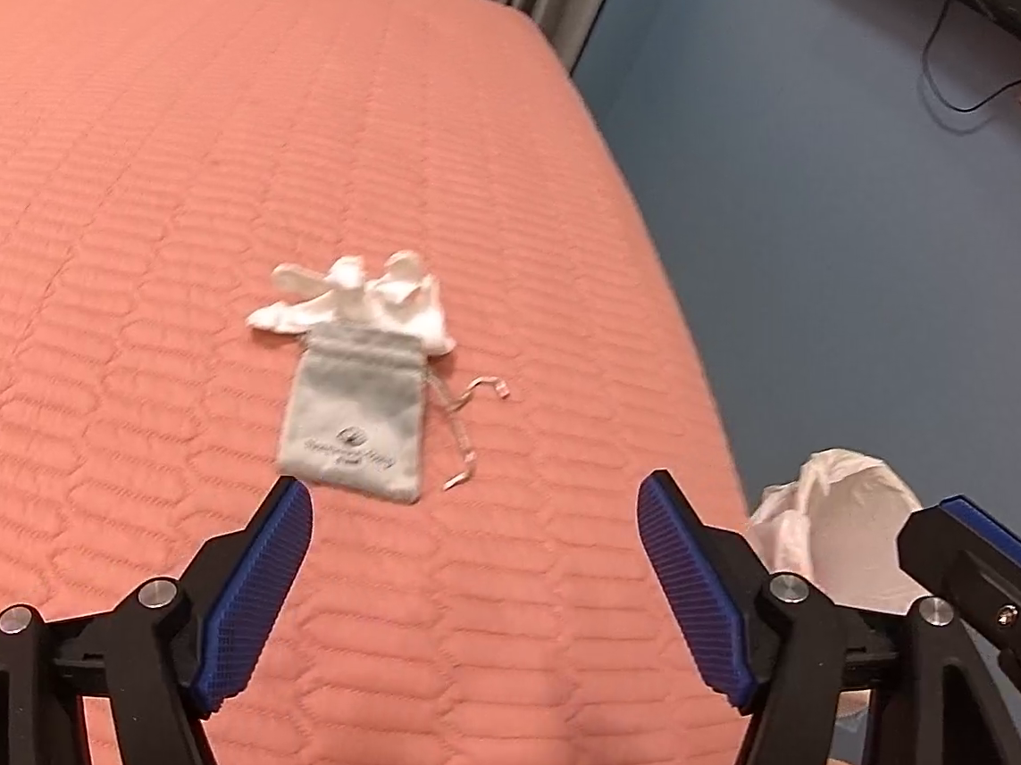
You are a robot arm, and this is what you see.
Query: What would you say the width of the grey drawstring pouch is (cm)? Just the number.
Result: 7.4
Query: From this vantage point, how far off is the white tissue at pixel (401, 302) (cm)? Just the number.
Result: 32.0
